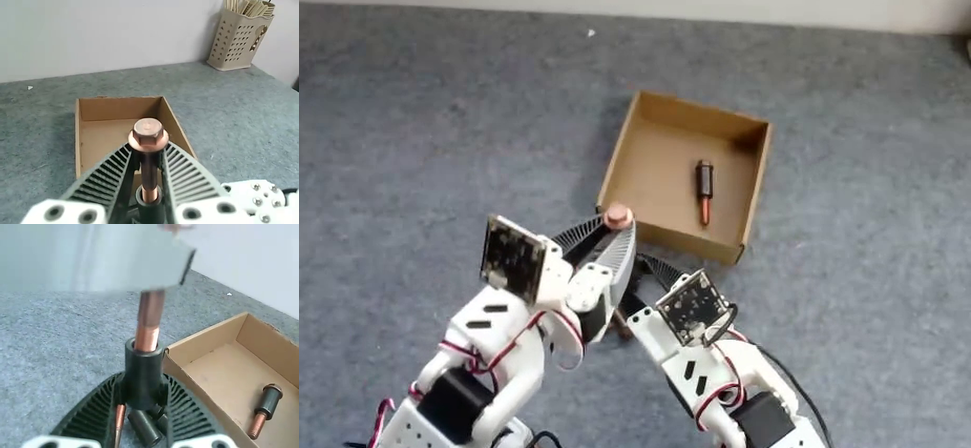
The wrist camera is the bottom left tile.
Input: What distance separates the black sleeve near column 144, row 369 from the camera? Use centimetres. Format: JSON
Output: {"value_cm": 10.2}
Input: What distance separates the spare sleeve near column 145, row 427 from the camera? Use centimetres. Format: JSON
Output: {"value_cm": 19.2}
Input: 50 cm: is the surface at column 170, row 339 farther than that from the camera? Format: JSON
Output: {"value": false}
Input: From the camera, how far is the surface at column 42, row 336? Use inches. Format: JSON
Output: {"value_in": 10.7}
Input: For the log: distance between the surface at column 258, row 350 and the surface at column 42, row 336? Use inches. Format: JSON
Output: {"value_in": 11.7}
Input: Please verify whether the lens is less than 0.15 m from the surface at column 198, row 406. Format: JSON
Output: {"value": true}
